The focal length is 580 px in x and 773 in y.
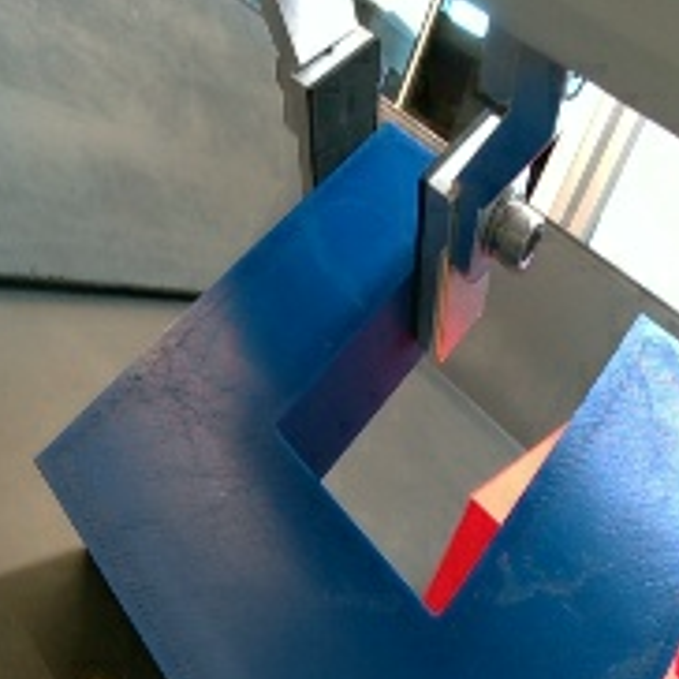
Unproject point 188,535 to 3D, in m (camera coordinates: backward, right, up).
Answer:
(-0.147, -0.038, -0.037)

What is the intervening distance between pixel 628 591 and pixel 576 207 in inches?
19.82

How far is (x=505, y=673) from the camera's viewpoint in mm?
125

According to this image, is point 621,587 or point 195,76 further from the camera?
point 195,76

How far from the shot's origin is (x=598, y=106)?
58.9cm

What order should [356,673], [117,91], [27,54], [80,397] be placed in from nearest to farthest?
[356,673] → [80,397] → [27,54] → [117,91]

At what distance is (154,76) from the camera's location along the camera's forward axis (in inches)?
16.20

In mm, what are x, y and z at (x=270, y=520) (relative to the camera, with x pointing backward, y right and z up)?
(-147, -17, -35)

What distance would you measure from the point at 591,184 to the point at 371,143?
1.445 ft

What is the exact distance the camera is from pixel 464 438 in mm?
474

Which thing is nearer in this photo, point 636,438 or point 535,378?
point 636,438

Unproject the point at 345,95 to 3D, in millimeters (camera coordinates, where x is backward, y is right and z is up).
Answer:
(-206, 2, 63)

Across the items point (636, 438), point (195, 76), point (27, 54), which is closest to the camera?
point (636, 438)

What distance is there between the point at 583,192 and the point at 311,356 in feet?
1.626

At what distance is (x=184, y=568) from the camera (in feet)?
0.468

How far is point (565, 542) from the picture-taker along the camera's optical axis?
139 mm

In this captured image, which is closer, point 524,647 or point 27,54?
point 524,647

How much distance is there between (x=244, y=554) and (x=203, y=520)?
13 millimetres

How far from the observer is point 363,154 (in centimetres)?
21.2

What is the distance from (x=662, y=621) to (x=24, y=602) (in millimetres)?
171

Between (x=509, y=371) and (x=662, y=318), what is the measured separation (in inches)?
5.31

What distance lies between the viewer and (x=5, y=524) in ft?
0.636

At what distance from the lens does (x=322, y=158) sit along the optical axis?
21.1cm
